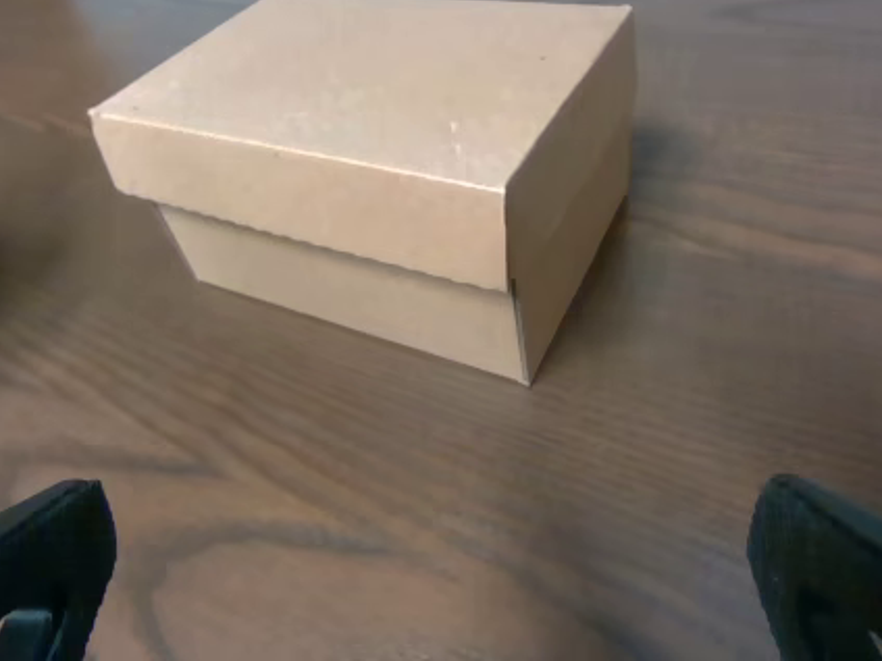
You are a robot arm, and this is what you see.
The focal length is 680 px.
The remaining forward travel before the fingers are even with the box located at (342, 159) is 15.3cm.
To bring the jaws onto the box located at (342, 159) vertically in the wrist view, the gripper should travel 1.5cm up.
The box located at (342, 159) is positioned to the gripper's left.
